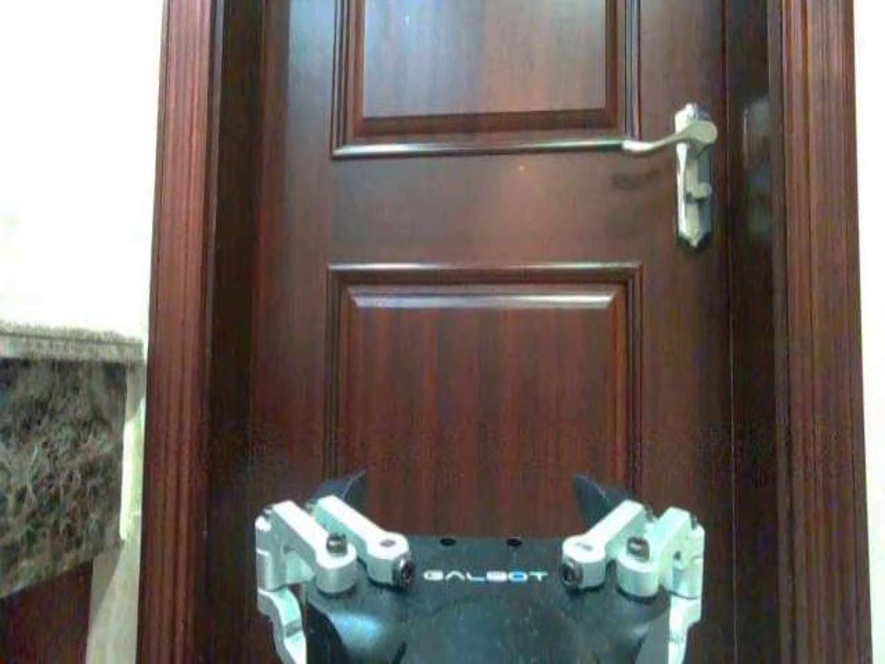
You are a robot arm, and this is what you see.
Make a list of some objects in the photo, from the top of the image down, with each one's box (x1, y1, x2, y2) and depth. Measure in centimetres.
1. brown wooden door: [248, 0, 734, 663]; 66.3 cm
2. silver door handle: [620, 104, 718, 249]; 59.5 cm
3. dark marble countertop: [0, 320, 144, 364]; 41.8 cm

